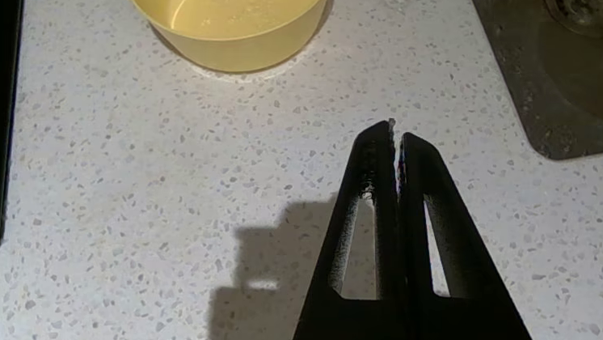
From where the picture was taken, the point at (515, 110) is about 30.0 centimetres away.
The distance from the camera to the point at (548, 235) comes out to 26.4 centimetres.
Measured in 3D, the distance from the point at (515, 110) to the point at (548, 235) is 7.8 centimetres.
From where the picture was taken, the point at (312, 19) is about 29.2 centimetres away.
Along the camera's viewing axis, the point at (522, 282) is 25.4 centimetres out.
